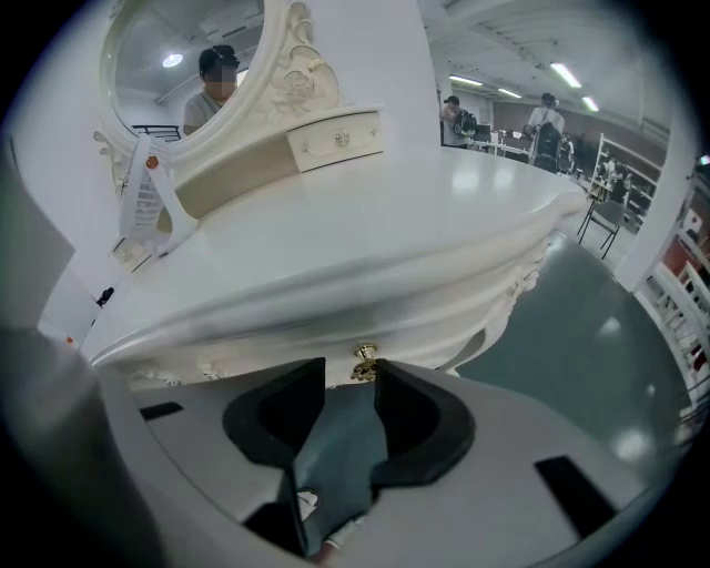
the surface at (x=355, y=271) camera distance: 0.06 meters
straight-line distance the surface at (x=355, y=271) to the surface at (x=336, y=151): 0.30 meters
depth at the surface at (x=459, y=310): 0.10 meters
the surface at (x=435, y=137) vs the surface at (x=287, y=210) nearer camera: the surface at (x=287, y=210)
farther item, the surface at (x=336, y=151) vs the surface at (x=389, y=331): the surface at (x=336, y=151)
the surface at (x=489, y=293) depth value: 0.10 meters
